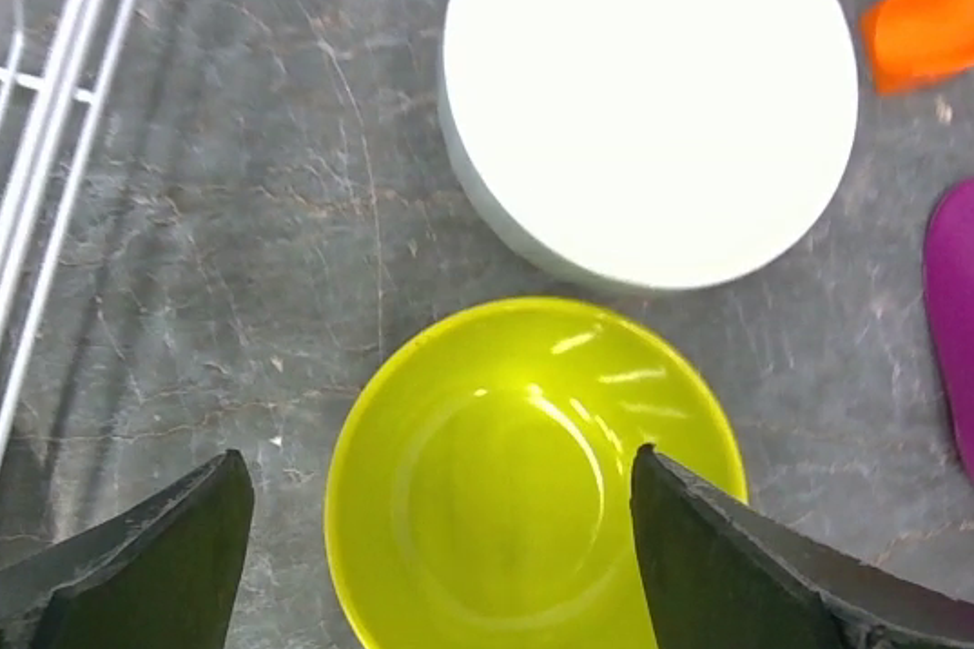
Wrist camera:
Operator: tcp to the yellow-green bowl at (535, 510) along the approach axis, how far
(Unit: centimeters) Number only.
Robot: 4.1
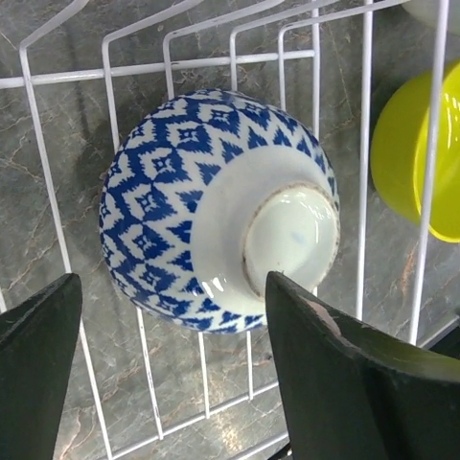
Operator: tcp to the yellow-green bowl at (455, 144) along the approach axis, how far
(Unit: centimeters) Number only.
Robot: 14.4
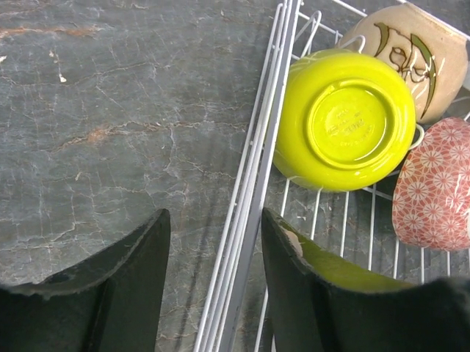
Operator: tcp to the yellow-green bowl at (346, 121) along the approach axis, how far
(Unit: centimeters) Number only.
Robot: 7.8
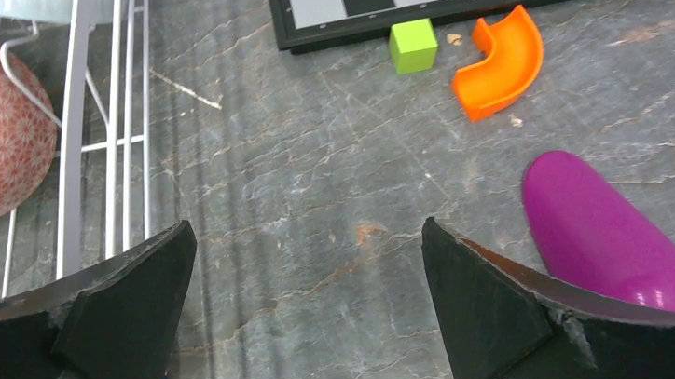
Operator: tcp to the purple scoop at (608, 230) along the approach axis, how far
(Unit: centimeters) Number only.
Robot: 3.0
